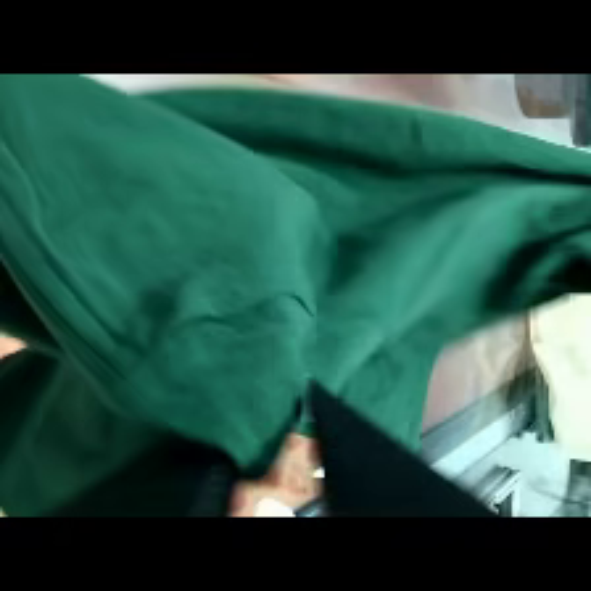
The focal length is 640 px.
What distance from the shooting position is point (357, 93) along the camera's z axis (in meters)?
0.55

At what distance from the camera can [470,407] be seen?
2.710ft

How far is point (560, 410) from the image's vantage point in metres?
0.94

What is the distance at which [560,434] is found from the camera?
37.87 inches

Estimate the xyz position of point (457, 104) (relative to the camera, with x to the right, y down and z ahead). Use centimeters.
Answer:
(19.7, -21.8, 68.3)

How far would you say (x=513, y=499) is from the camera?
0.91 m

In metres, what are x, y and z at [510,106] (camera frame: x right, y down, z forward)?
(0.290, -0.246, 0.782)

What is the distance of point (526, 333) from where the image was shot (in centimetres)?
92.7

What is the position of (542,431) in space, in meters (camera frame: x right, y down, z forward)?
(0.413, 0.195, 0.981)

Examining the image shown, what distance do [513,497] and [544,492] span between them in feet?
0.59

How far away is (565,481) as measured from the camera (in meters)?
1.13

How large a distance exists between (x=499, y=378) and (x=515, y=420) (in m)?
0.09

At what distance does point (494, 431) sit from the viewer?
0.88 meters

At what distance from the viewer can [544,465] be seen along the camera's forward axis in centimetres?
104.2
